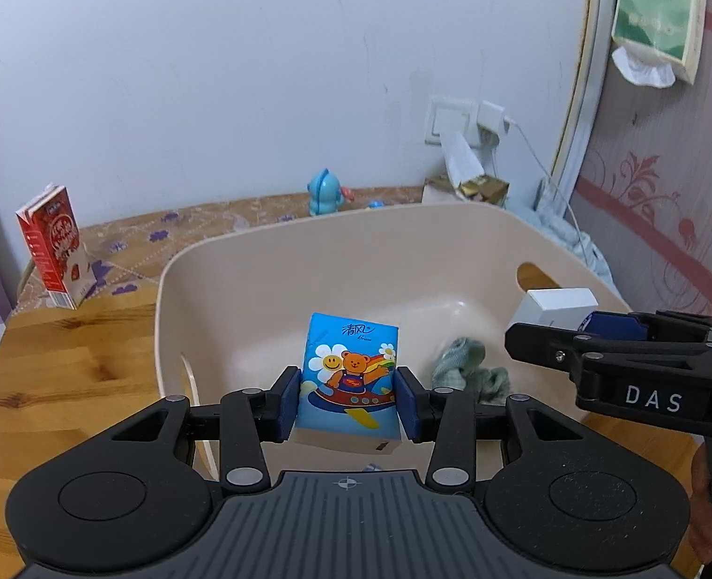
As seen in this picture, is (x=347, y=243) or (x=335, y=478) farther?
(x=347, y=243)

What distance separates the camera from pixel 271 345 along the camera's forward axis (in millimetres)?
292

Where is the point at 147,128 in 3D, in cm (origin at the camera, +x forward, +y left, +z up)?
(40.0, 30.1, 23.5)

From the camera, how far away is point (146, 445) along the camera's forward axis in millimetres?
62

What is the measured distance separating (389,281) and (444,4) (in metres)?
0.488

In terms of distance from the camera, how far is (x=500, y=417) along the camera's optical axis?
0.297ft

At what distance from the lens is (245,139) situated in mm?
474

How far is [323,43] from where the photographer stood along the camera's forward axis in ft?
1.370

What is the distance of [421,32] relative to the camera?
446mm

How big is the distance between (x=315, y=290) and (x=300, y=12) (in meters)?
0.405

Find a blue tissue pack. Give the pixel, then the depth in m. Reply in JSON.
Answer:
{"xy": [349, 383], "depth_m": 0.142}

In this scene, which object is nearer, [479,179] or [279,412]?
[279,412]

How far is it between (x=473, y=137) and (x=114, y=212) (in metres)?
0.658

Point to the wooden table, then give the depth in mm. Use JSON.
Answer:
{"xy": [59, 359], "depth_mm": 248}

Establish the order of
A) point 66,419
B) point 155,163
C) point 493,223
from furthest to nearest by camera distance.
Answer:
point 155,163 > point 493,223 > point 66,419

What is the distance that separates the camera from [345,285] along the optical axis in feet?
0.970

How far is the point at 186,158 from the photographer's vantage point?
0.455 meters

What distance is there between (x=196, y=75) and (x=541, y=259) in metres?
0.485

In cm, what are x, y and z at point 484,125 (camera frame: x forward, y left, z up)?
(56.8, -24.0, 30.5)
